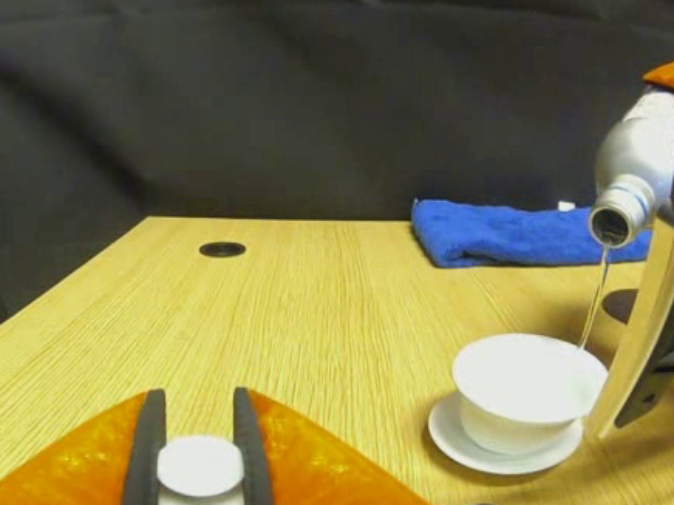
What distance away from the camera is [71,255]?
2.183 ft

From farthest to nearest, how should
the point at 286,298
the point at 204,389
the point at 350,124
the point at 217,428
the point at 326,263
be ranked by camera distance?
the point at 350,124
the point at 326,263
the point at 286,298
the point at 204,389
the point at 217,428

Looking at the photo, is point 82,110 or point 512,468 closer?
point 512,468

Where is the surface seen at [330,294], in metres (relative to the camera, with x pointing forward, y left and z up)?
(0.472, 0.006, -0.045)

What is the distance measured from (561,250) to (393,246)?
0.21 metres

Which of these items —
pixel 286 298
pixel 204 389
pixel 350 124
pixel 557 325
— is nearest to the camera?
pixel 204 389

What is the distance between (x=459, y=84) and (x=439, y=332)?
0.39m

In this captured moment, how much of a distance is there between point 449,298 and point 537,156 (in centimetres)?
33.2

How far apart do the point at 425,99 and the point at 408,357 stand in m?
0.41

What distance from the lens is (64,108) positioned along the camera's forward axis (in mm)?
567

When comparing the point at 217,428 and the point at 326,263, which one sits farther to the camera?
the point at 326,263

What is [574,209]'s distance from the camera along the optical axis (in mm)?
665

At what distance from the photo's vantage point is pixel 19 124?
0.55 m

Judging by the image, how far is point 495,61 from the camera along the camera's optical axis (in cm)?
59.7

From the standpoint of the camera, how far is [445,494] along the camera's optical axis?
0.22m

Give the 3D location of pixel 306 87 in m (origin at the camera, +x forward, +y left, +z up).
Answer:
(0.612, 0.032, 0.242)

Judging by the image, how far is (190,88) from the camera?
59.6 cm

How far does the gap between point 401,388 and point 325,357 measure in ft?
0.22

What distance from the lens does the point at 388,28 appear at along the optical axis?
1.897 ft

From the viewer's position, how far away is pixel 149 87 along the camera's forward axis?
58.6 cm

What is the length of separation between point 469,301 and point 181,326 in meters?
0.26

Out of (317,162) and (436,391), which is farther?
(317,162)

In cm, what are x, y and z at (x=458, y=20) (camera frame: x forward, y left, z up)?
(57.1, -17.9, 32.7)
